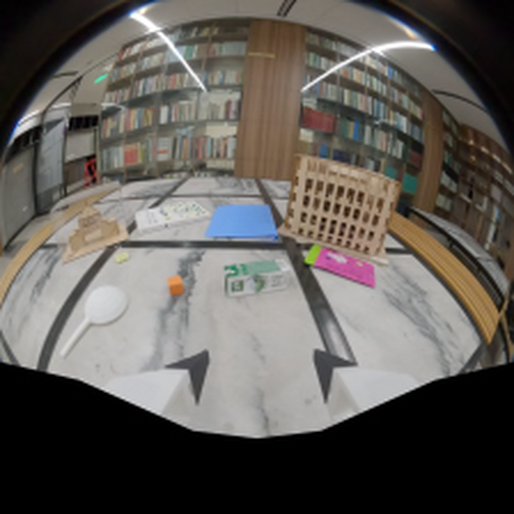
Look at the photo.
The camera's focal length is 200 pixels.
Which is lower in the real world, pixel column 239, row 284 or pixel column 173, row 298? pixel column 173, row 298
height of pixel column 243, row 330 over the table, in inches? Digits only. 0.0
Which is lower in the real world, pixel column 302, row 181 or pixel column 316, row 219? pixel column 316, row 219
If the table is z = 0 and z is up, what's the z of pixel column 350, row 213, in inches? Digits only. 4.8
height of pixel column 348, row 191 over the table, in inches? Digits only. 7.3
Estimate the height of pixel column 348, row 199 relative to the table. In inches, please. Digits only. 6.4
